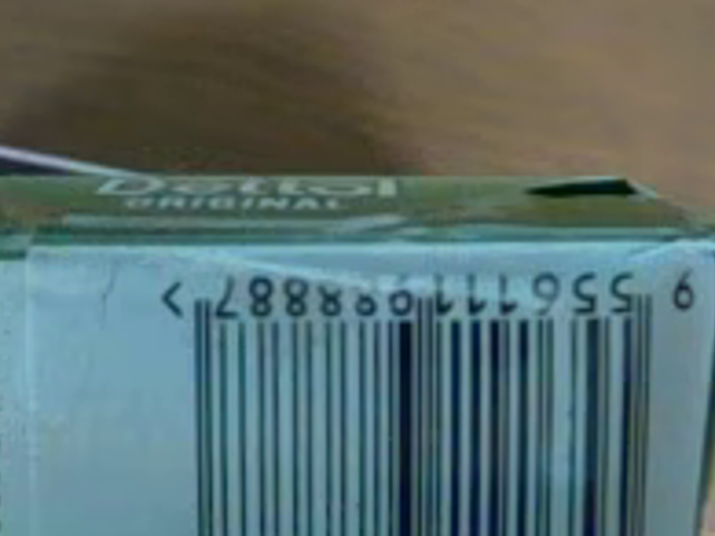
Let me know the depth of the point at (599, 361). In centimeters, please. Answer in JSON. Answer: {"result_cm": 6.7}
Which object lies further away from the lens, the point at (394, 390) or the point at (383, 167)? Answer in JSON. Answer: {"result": "point at (383, 167)"}
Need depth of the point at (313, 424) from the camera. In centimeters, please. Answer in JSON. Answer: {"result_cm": 6.5}
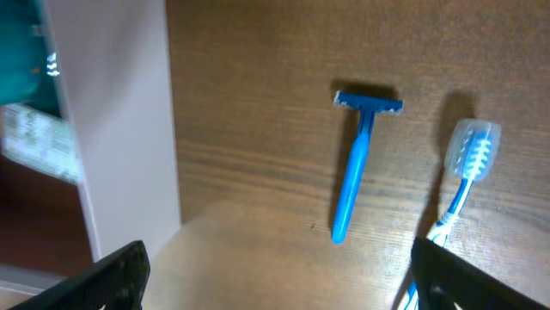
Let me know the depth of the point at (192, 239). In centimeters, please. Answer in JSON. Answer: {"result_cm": 25.6}
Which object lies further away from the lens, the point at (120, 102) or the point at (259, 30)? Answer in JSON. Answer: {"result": "point at (259, 30)"}
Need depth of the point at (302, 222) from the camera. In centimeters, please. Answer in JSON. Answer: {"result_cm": 22.8}
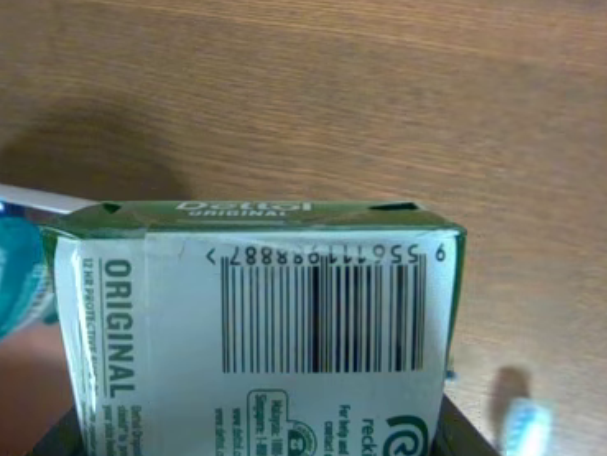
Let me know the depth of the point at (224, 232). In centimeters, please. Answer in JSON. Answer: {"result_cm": 6.3}
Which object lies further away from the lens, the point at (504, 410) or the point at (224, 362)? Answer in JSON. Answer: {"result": "point at (504, 410)"}
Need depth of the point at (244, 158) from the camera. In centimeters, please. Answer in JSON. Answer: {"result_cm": 34.8}
